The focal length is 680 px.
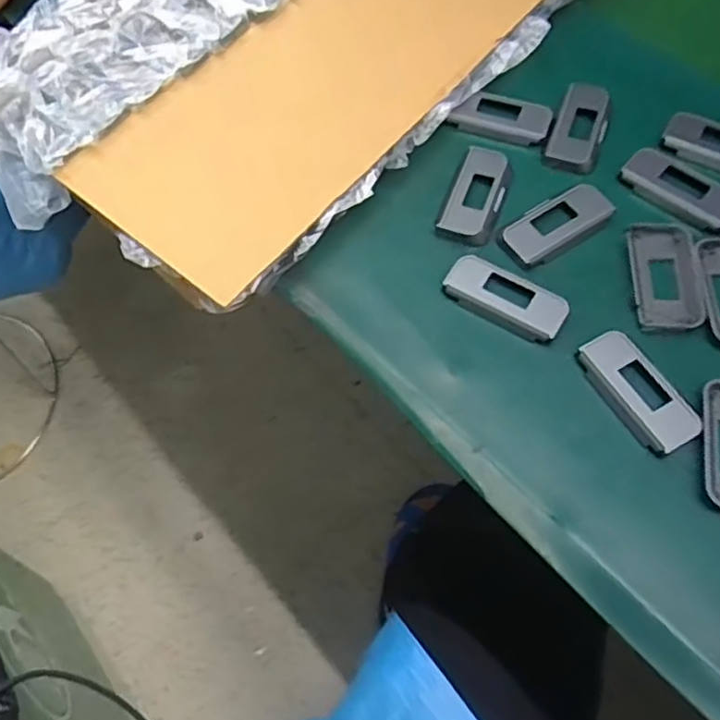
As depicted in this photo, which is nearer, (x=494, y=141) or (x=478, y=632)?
(x=494, y=141)

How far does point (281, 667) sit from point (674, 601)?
29.84 inches

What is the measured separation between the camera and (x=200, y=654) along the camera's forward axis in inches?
39.09

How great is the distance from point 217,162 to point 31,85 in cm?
15.0

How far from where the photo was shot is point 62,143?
0.450 m

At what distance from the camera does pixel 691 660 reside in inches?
13.79

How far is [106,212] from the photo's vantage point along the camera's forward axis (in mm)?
433

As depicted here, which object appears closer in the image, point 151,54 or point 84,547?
point 151,54

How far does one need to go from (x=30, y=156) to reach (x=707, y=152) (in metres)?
0.459

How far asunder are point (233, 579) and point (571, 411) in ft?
2.571

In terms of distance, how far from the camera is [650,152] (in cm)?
47.7

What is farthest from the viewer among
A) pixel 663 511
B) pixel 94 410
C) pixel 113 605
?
pixel 94 410

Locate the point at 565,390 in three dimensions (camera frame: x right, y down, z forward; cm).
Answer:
(12.0, 1.8, 41.5)

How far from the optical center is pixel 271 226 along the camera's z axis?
44.1cm

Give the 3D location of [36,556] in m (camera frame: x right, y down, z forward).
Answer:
(-0.514, 0.311, 1.032)

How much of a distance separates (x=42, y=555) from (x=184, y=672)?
0.292 metres

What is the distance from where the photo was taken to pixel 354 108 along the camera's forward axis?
1.617 ft

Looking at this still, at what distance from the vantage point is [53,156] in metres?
0.441

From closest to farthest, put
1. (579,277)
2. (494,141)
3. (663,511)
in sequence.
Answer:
(663,511)
(579,277)
(494,141)

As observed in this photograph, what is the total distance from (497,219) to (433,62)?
5.34 inches

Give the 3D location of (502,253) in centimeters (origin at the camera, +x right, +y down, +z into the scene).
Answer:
(9.1, -7.0, 45.1)

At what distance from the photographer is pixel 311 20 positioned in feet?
1.721
